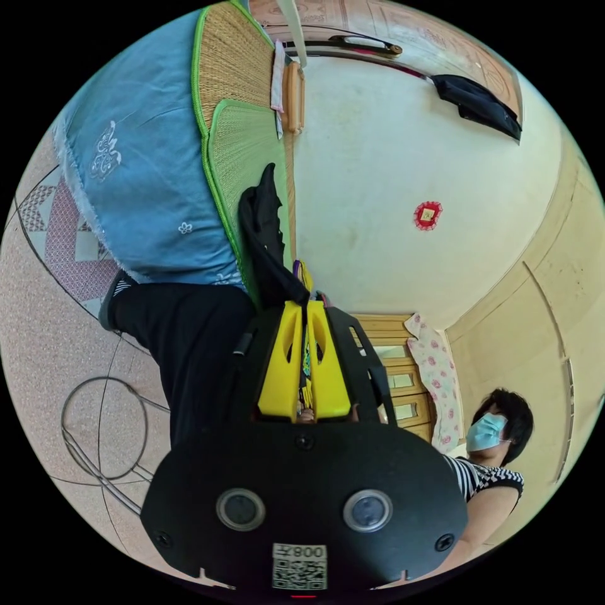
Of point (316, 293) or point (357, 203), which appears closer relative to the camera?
point (357, 203)

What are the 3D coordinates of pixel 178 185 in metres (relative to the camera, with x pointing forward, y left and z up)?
(0.186, 0.188, 0.184)

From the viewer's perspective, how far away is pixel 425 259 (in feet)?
5.034

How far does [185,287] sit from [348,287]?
1804 mm

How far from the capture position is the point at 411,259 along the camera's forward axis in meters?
1.561

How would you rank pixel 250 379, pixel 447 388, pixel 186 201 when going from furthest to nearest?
pixel 447 388 → pixel 186 201 → pixel 250 379

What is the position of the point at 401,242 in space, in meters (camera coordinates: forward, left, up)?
(1.410, -0.885, 0.597)

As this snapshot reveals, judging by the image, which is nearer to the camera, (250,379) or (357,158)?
(250,379)

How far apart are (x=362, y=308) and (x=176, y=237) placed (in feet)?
7.491

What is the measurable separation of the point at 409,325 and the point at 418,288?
1.889 feet

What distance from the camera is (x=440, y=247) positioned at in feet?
4.527

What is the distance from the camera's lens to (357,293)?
2053 millimetres

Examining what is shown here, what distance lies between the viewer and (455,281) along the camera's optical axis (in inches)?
67.78

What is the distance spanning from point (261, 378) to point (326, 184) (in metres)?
1.326

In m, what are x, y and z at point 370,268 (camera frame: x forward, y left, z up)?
(1.711, -0.677, 0.406)

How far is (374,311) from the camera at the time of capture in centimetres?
236.0

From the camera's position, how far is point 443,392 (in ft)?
5.148

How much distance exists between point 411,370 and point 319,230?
6.351 ft

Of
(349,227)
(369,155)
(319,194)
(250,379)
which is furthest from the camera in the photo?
(349,227)

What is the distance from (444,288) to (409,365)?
108.0cm

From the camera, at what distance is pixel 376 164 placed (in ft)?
2.912

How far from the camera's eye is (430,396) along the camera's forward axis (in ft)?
5.497

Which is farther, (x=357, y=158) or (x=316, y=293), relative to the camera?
(x=316, y=293)
